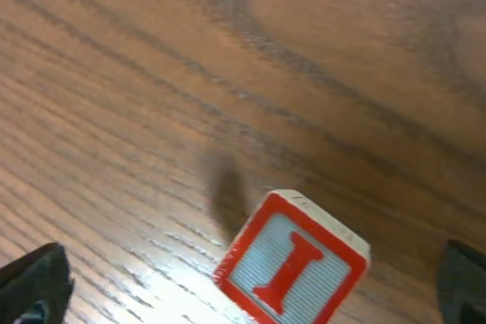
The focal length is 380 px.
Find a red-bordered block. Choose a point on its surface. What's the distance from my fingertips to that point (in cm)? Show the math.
Where the fingertips would meet: pixel (246, 273), depth: about 9.5 cm
Red-bordered block: pixel (293, 265), depth: about 9.1 cm
Ahead = object depth - fingertip depth = 9.1 - 9.5 = -0.4 cm
Right of the fingertips: about 1.1 cm
Down from the fingertips: about -0.3 cm
Total distance = sqrt(ahead^2 + right^2 + down^2) = sqrt((-0.4)^2 + 1.1^2 + (-0.3)^2) = 1.2 cm
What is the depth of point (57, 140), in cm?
15.5
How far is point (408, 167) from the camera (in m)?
0.12
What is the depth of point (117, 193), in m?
0.14
